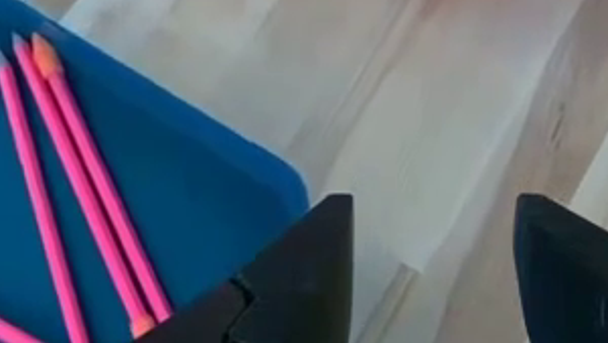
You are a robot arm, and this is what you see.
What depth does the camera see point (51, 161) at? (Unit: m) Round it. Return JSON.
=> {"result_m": 0.34}
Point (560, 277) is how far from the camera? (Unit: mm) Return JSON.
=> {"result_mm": 84}
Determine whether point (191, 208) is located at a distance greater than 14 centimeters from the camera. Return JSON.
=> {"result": true}
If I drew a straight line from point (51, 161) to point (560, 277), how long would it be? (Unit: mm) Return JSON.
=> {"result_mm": 298}
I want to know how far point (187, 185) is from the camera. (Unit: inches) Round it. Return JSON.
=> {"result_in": 13}
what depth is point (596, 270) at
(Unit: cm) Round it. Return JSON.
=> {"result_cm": 8}
